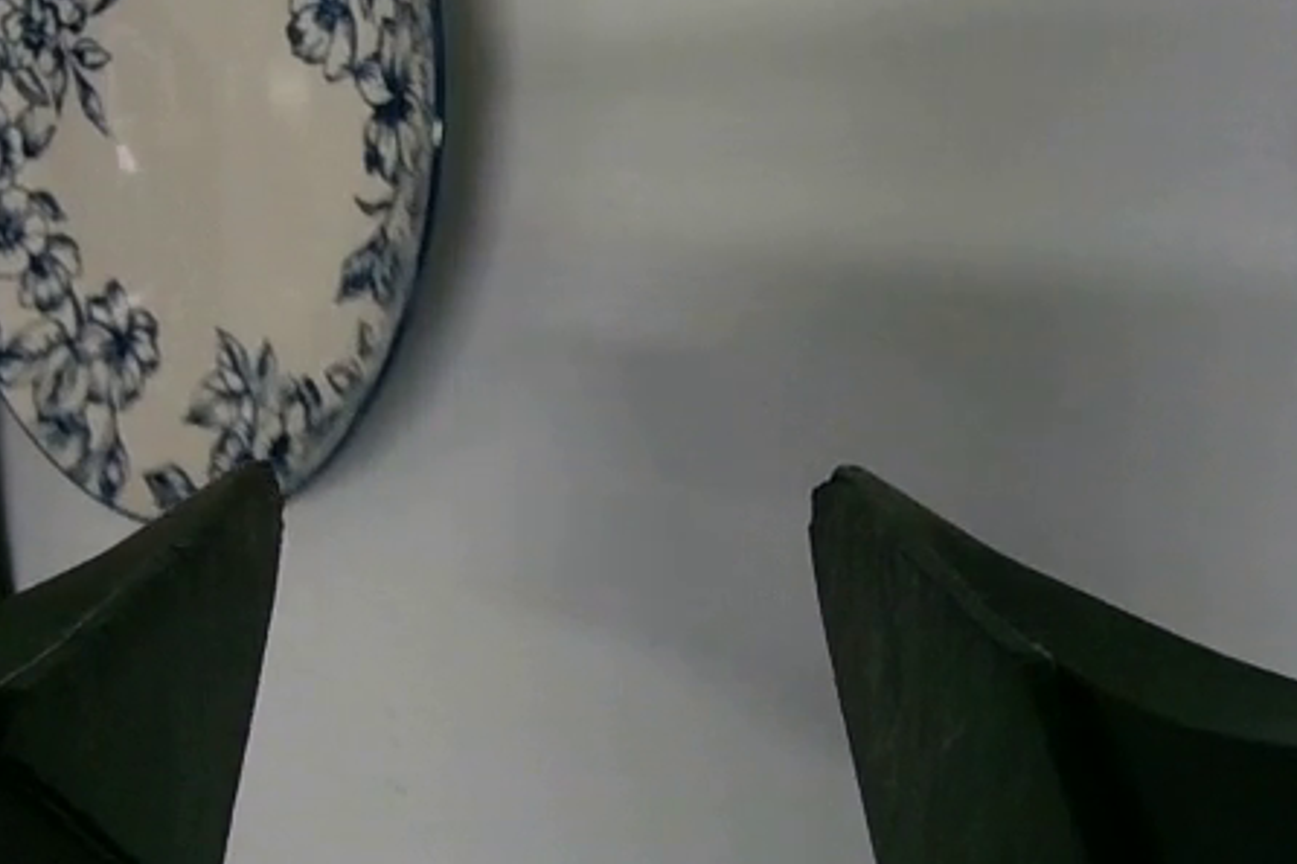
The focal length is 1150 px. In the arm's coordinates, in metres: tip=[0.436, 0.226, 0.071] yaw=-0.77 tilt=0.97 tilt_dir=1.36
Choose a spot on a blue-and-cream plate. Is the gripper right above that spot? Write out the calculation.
Blue-and-cream plate: at (181, 33)
Going straight down, the gripper lands at: (806, 410)
Gap right in the image ~ -0.168 m
Gap up in the image ~ 0.084 m
Image right, in the arm's axes = (cos(yaw), sin(yaw)) = (cos(-0.77), sin(-0.77)) = (0.718, -0.696)
Image up, in the arm's axes = (-sin(yaw), cos(yaw)) = (0.696, 0.718)
Move = gap right * image right + gap up * image up = -0.168 * (0.718, -0.696) + 0.084 * (0.696, 0.718) = (-0.062, 0.177) m
Goal = tip + move = (0.436, 0.226) + (-0.062, 0.177) = (0.374, 0.403) m
Distance to move = sqrt((-0.062)**2 + 0.177**2) = 0.188 m
Lined up (within 0.02 m)? 0.188 >= 0.02, so no
